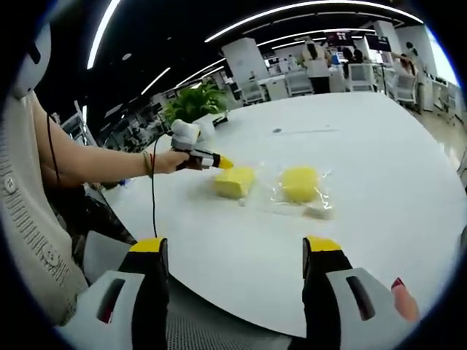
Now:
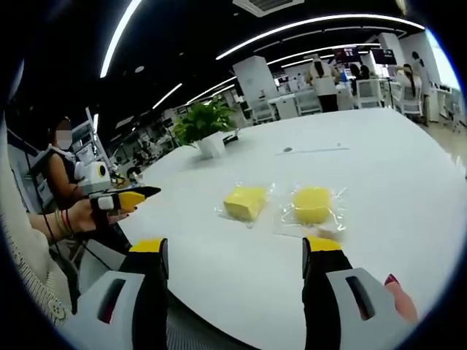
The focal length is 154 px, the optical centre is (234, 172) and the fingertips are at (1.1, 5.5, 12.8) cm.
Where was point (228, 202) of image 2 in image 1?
[219, 182]
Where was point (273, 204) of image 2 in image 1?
[263, 183]
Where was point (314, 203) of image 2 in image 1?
[302, 182]
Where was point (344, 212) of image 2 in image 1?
[330, 191]
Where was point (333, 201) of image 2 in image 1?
[320, 181]
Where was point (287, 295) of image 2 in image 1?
[282, 274]
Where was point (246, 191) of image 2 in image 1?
[237, 171]
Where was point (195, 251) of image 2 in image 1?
[189, 230]
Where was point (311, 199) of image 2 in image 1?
[299, 179]
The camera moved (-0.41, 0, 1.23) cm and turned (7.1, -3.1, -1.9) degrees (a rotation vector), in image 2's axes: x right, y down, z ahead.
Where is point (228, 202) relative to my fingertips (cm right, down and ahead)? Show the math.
Match in image 1: (219, 182)
Lens distortion: small
With the camera's turn undone = (219, 182) rotated by (-7.1, 3.1, 1.9) degrees = (227, 201)
Parallax in x = 227 - 228 = -1 px, too small to triangulate
Depth by eye ≈ 36.6 cm
Right of the camera = (x - centre x) · depth / focal length = (228 - 234) · 36.6 / 154 = -1.4 cm
Down from the camera = (y - centre y) · depth / focal length = (202 - 172) · 36.6 / 154 = 7.1 cm
From the fingertips = (right, down, depth) - fingertips = (-1.4, 7.1, 36.6) - (1.1, 5.5, 12.8) = (-2.5, 1.6, 23.8) cm
Between the fingers? no
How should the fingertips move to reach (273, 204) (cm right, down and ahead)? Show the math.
Match in image 1: (263, 183)
Lens distortion: small
With the camera's turn undone = (263, 183) rotated by (-7.1, 3.1, 1.9) degrees = (272, 204)
Parallax in x = 272 - 273 = -1 px, too small to triangulate
Depth by eye ≈ 35.5 cm
Right of the camera ≈ 9.4 cm
Down from the camera ≈ 7.6 cm
From the fingertips = (right, down, depth) - fingertips = (9.4, 7.6, 35.5) - (1.1, 5.5, 12.8) = (8.3, 2.1, 22.7) cm
Between the fingers? no
